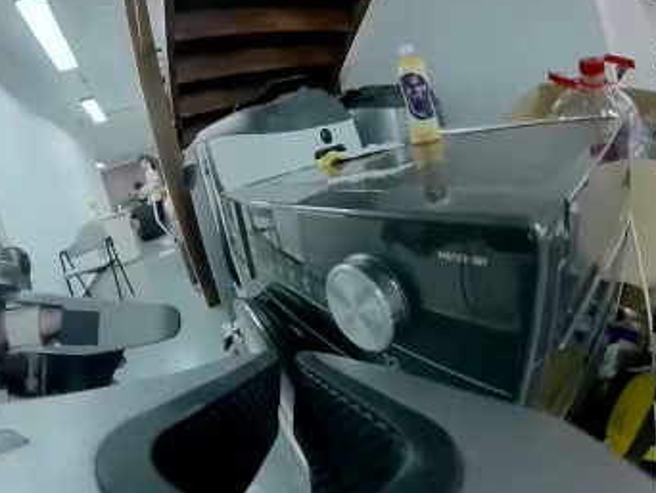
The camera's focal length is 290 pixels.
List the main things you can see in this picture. Gripper, dark appliance, silver knob, bottles, wooden stairs, chair, ceiling lights
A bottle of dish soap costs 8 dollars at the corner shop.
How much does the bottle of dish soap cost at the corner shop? The bottle of dish soap costs 8 dollars.
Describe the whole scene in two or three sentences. A gripper with dark, textured pads points at a dark appliance with a round silver knob on its front. A bottle of yellow liquid stands on top, and a clear plastic jug with a red cap is off to the right. Behind are wooden stairs and a bright white room with a chair and ceiling lights.
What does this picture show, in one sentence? It shows a gripper in front of a dark machine with a silver dial, in a room with wooden stairs.
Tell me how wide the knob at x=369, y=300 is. 57 mm
